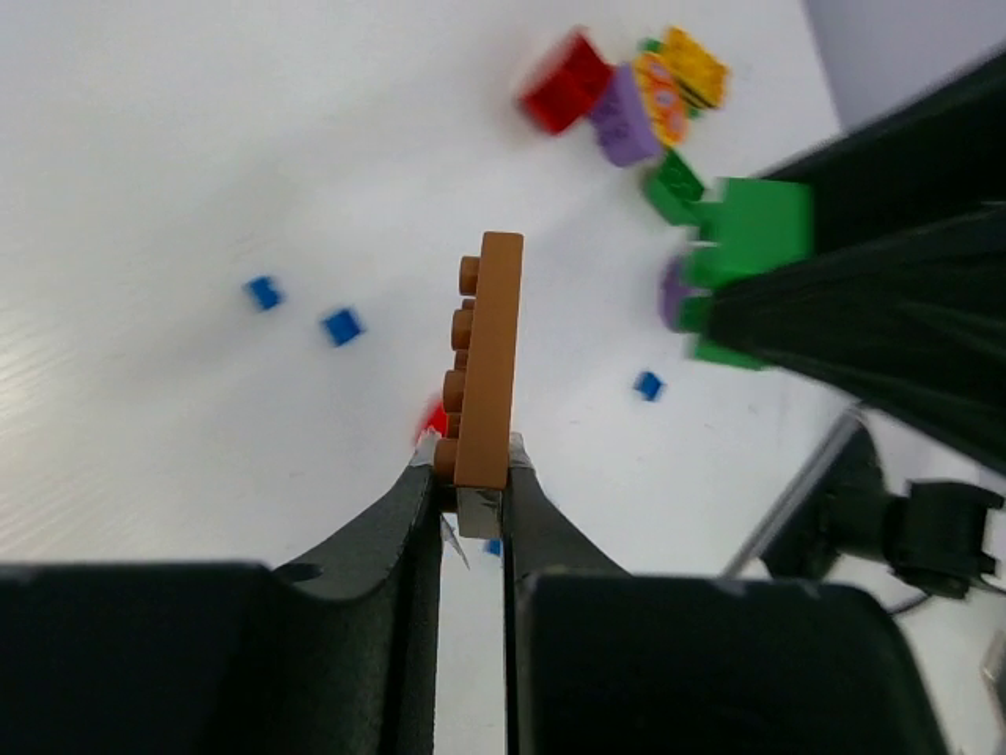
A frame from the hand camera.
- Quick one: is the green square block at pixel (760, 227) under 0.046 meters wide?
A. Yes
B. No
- A. Yes
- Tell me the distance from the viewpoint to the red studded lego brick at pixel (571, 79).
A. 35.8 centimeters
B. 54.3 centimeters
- A. 35.8 centimeters
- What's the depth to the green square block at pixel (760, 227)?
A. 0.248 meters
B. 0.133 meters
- B. 0.133 meters
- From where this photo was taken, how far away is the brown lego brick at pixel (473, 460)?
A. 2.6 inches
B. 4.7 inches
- B. 4.7 inches
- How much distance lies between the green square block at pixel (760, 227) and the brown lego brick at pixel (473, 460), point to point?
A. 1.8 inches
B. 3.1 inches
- B. 3.1 inches
